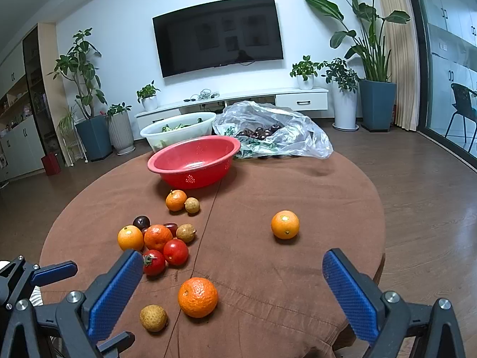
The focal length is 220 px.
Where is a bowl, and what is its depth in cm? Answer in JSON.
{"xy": [192, 155], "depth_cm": 52.8}
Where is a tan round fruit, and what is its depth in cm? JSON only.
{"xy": [152, 315], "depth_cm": 17.5}
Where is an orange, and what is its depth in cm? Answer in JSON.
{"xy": [198, 294], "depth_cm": 18.3}
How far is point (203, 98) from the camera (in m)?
2.271
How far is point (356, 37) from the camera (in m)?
1.671
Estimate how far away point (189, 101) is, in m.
2.340
